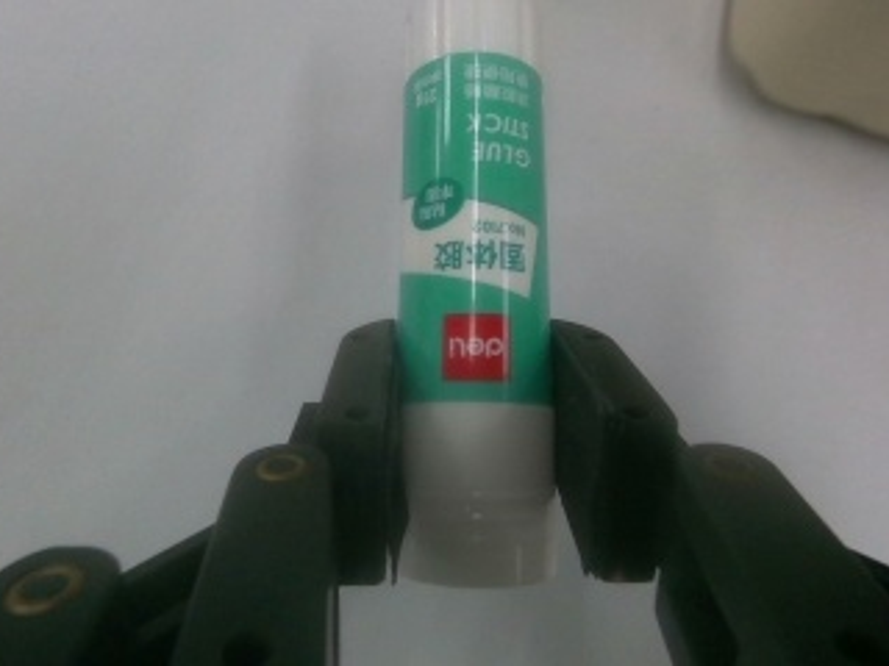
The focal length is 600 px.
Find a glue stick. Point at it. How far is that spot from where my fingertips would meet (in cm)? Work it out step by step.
Where the fingertips would meet: at (470, 367), depth ~ 11.2 cm
Glue stick: at (473, 312), depth ~ 8.2 cm
Ahead = object depth - fingertip depth = 8.2 - 11.2 = -3.0 cm
Right of the fingertips ~ -0.2 cm
Down from the fingertips ~ -0.9 cm
Distance = sqrt(ahead**2 + right**2 + down**2) = sqrt((-3.0)**2 + (-0.2)**2 + (-0.9)**2) = 3.1 cm
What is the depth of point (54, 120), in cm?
14.2
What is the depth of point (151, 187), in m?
0.140
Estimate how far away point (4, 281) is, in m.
0.133
